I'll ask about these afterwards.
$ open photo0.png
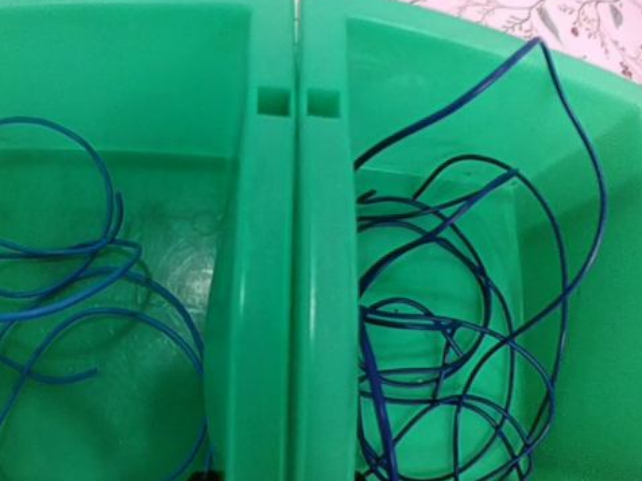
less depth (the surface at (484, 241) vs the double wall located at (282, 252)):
double wall located at (282, 252)
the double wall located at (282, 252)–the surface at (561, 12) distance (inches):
11.2
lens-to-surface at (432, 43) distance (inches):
4.1
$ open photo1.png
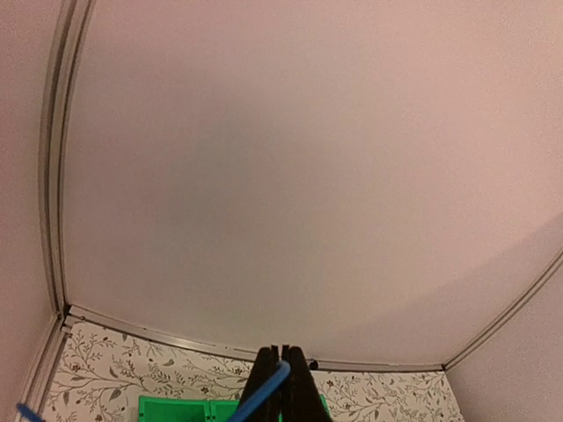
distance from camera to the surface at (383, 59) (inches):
12.8
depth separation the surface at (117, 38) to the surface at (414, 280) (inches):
11.1
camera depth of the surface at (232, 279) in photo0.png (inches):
2.9
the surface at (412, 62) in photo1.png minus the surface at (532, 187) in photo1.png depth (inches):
-5.3
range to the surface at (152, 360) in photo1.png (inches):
20.5
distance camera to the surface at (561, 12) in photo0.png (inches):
9.8
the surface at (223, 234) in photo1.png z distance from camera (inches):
17.9
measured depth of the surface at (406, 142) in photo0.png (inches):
5.9
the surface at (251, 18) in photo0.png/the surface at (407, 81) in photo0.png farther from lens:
surface at (407, 81) in photo0.png
